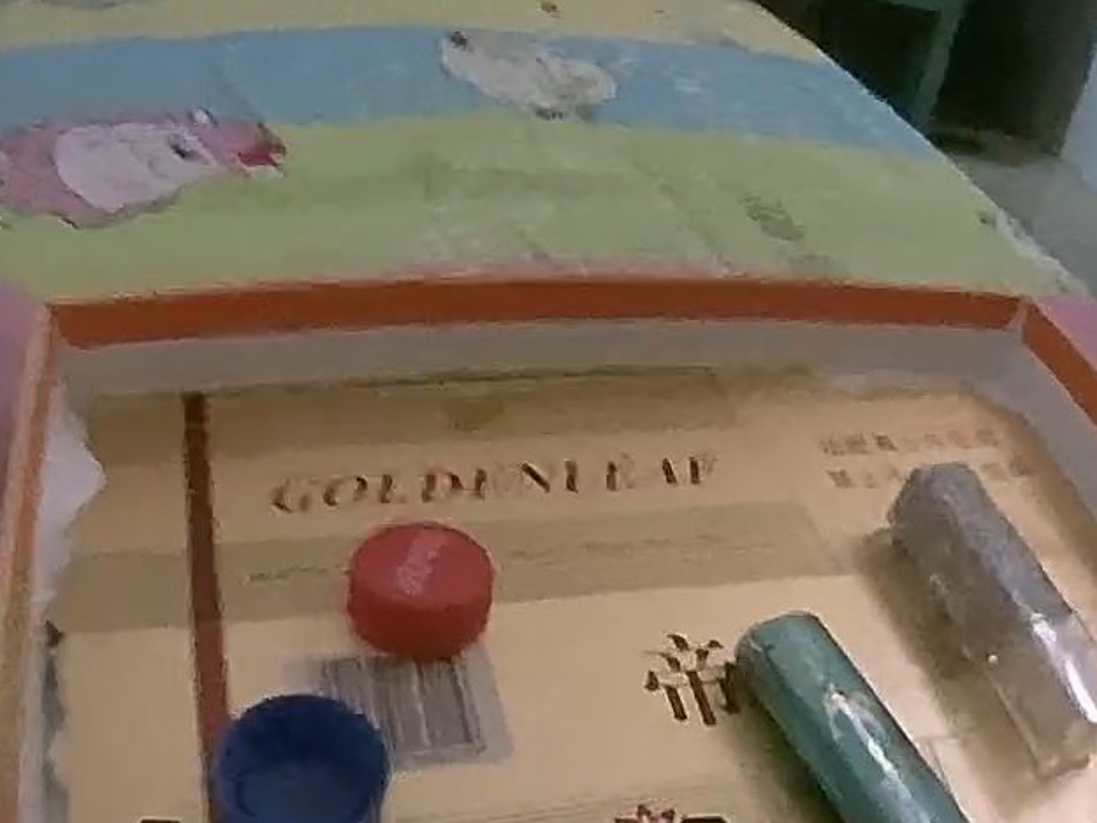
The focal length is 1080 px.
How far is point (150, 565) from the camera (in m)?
0.231
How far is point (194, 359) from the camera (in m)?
0.271
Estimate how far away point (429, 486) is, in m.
0.260
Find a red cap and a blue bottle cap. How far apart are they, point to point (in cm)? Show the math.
Red cap: at (417, 584), depth ≈ 21.3 cm
Blue bottle cap: at (299, 776), depth ≈ 18.9 cm
Difference across the image ≈ 3.9 cm
Depth difference = 21.3 − 18.9 = 2.4 cm
Distance = √(difference across the image² + depth difference²) = √(3.9² + 2.4²) = 4.6 cm
